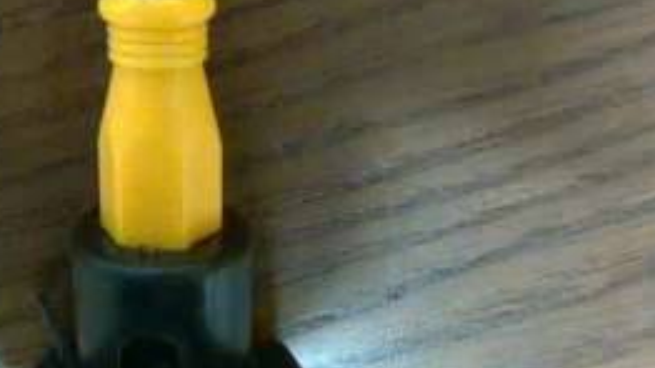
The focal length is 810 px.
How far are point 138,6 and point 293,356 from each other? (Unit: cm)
4.2 centimeters
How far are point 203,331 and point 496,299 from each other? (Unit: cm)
3.9 centimeters
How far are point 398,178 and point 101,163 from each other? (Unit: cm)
3.3 centimeters
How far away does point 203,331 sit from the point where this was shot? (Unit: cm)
7.7 centimeters
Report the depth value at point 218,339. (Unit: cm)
7.8 centimeters
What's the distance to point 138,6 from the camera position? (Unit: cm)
7.2 centimeters
